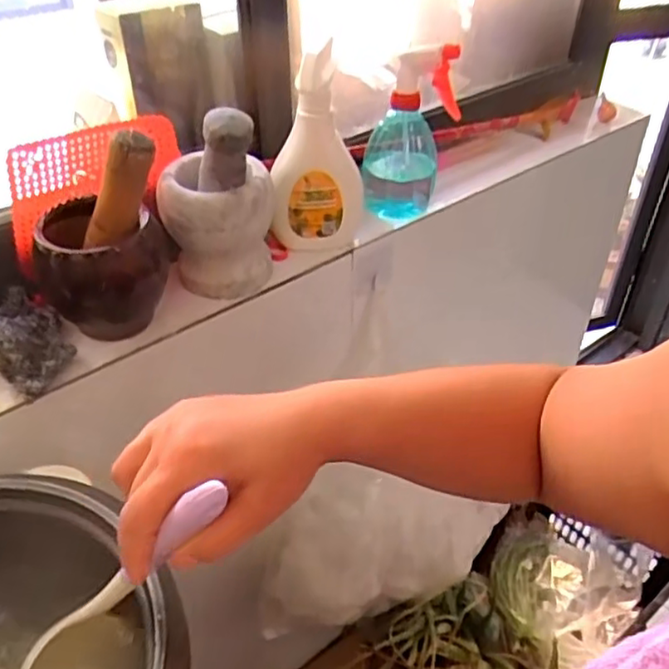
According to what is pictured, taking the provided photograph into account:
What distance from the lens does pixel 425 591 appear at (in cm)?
91.7

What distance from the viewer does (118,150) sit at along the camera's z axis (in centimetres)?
46.9

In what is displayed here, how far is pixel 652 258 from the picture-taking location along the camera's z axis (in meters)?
2.046

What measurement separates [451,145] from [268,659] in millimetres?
928

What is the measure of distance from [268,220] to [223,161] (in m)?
0.097

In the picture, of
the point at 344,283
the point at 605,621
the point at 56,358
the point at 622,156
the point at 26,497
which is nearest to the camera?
the point at 26,497

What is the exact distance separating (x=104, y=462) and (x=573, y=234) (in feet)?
2.774

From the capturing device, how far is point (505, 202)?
887 mm

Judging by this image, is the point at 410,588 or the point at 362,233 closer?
the point at 362,233

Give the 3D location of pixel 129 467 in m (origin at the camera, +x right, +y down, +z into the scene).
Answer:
(-0.113, 0.073, 0.358)

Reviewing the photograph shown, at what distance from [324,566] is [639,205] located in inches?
66.33

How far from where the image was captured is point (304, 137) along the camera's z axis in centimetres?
63.3

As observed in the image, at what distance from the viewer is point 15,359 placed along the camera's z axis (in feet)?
1.673

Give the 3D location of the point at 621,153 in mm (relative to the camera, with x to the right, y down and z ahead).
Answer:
(441, -279, 999)

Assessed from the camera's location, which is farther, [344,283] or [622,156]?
[622,156]

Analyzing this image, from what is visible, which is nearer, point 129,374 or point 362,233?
point 129,374

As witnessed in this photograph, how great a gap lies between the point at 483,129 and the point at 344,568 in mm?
598

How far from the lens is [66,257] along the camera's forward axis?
1.664 ft

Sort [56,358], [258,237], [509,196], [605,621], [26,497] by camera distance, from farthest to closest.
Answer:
[605,621] → [509,196] → [258,237] → [56,358] → [26,497]

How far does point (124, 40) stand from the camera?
0.637m

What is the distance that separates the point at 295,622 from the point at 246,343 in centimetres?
39.6

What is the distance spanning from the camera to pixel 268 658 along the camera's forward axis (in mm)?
1164

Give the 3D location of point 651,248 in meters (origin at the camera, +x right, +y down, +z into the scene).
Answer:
(0.995, -0.269, 2.037)
